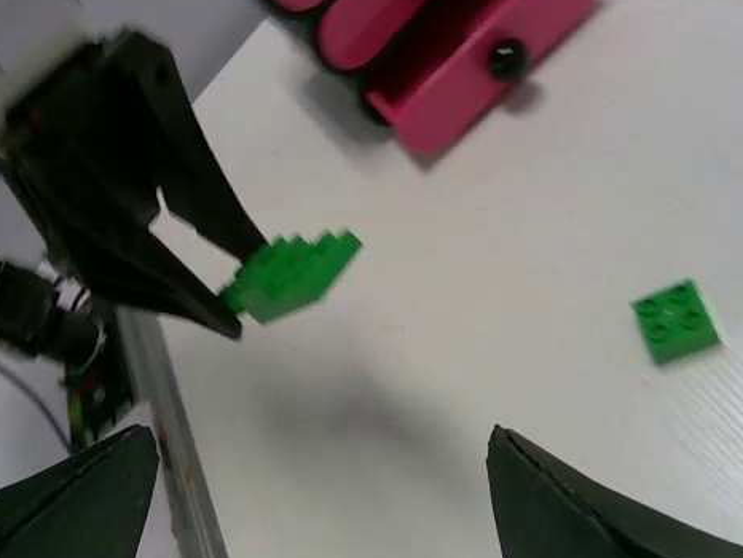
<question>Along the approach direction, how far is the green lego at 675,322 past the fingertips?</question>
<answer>Approximately 5.4 in</answer>
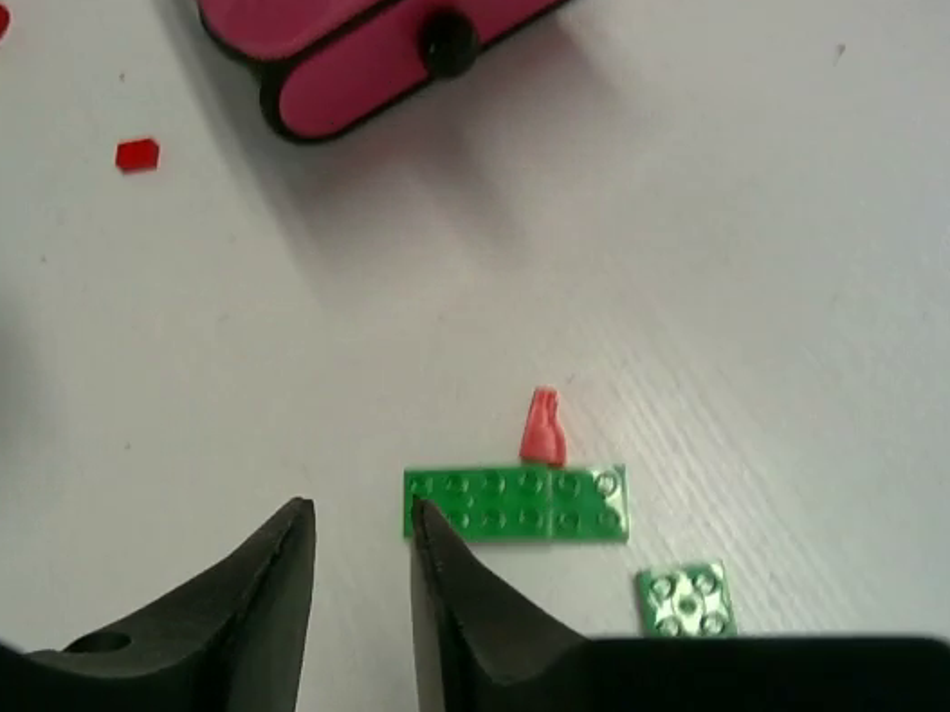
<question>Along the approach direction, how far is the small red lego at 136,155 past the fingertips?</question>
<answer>Approximately 12.6 in</answer>
